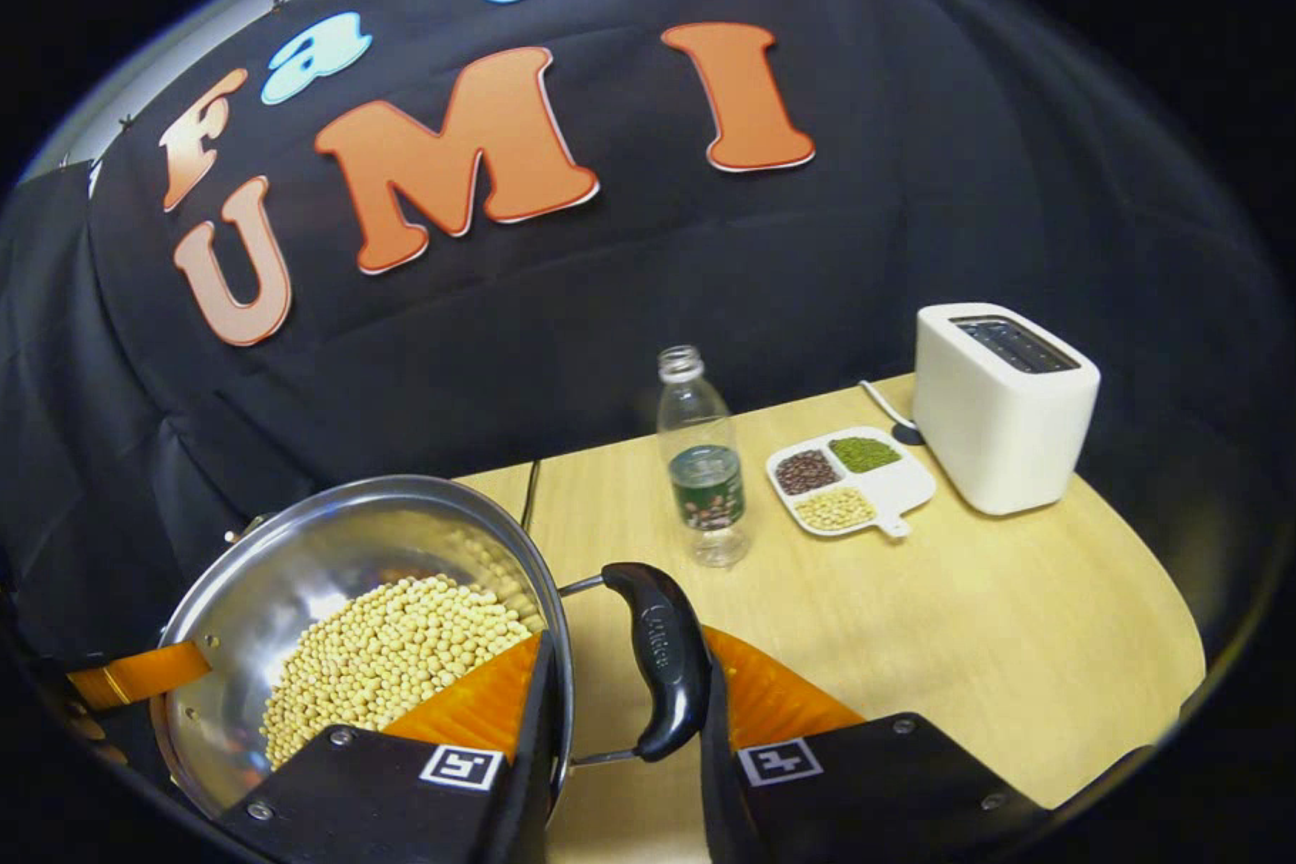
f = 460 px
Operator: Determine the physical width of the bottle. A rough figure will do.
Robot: Around 58 millimeters
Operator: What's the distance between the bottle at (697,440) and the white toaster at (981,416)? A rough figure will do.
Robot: Around 268 millimeters
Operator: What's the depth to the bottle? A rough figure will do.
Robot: Around 353 millimeters
